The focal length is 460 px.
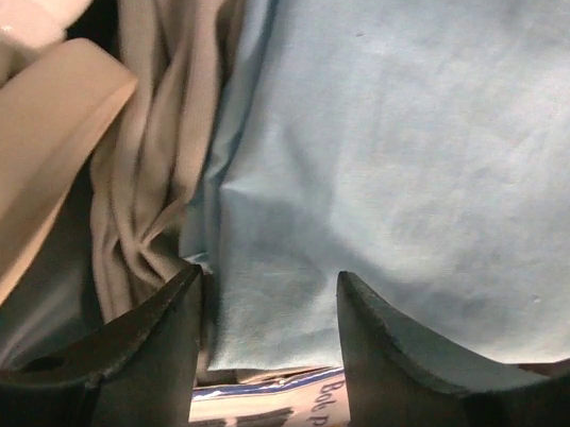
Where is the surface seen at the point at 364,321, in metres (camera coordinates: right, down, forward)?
(0.018, 0.024, 0.103)

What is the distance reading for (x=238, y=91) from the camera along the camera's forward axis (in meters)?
0.131

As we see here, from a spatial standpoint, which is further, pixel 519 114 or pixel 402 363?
pixel 519 114

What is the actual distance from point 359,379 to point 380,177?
7.2cm

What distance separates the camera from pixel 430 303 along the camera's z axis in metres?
0.180

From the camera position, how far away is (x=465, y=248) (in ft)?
0.600

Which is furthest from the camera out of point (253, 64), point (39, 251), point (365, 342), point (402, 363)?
point (39, 251)

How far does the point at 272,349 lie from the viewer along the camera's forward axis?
14.8cm

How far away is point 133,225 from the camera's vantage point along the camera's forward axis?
155 mm

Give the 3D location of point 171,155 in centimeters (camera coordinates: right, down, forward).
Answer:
(-3.6, -1.8, 14.3)

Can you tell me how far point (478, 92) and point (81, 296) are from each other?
156mm

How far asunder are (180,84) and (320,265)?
72mm

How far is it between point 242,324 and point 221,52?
8.1cm

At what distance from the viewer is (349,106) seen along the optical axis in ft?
0.461

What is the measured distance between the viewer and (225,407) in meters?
0.171

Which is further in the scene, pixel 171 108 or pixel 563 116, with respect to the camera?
pixel 563 116

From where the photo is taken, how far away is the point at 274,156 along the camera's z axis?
13.9cm

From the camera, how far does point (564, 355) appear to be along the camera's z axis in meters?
0.215

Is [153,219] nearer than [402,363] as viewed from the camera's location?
No

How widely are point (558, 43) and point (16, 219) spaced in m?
0.186

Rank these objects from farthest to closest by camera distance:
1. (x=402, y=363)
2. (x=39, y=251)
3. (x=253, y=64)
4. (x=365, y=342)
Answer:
(x=39, y=251) → (x=253, y=64) → (x=365, y=342) → (x=402, y=363)

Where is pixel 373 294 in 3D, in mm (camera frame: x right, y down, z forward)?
(23, 21, 118)

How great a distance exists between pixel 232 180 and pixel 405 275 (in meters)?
0.078
